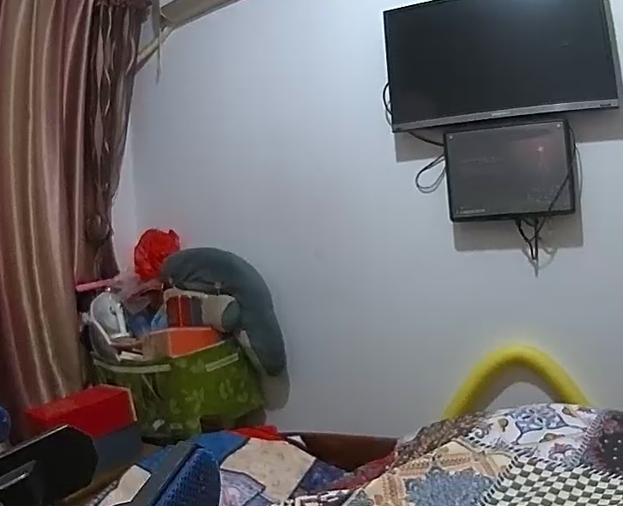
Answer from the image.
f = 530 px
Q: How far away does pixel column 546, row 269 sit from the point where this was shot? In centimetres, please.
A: 152.2 centimetres.
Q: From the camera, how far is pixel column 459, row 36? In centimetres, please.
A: 154.3 centimetres.
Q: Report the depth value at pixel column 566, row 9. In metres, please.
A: 1.362 metres.
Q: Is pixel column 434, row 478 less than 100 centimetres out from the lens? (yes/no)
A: Yes.
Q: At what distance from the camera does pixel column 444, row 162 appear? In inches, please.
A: 62.8 inches.
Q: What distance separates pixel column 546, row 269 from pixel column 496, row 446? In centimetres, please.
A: 92.4 centimetres.
